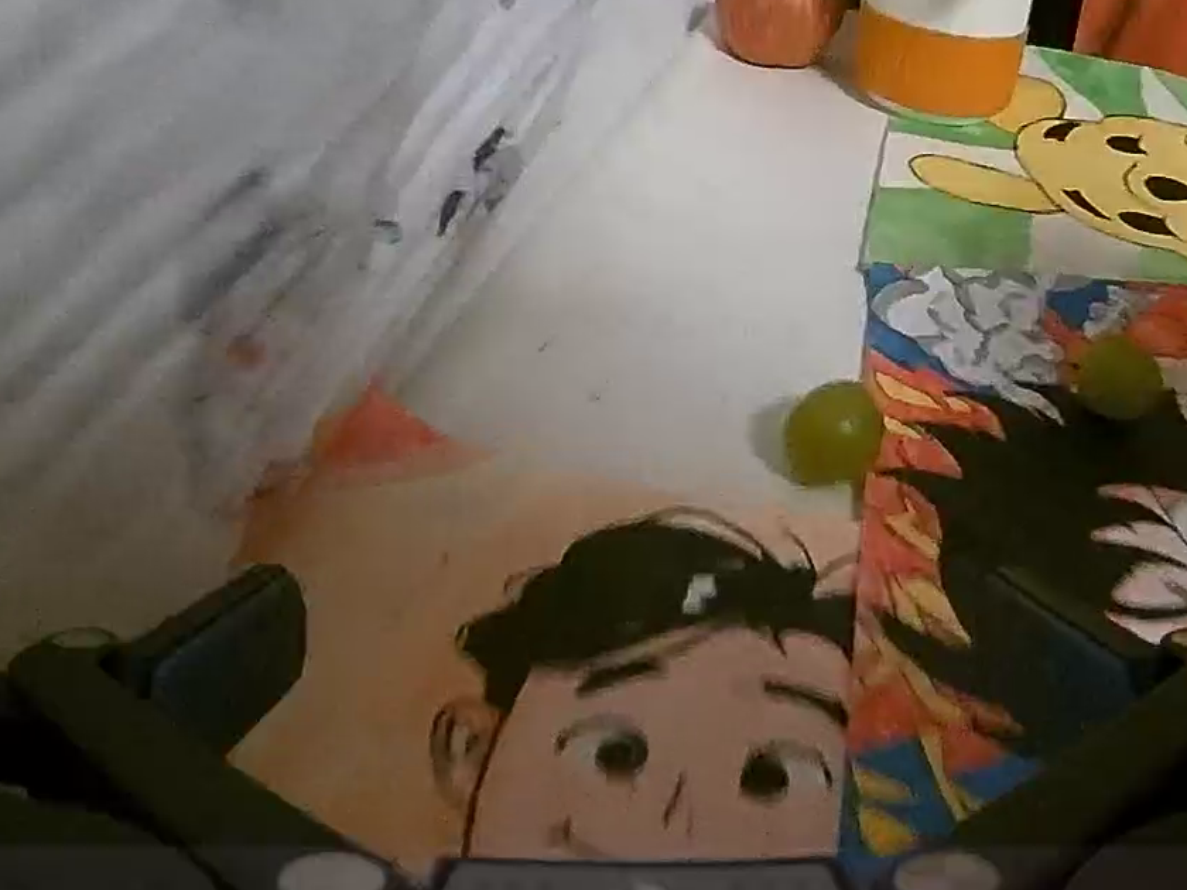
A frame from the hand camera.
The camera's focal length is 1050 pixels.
[request] How wide do my fingers need to spread to hold the speckled round fruit @ 837,424?
[reply] That'd be about 25mm.
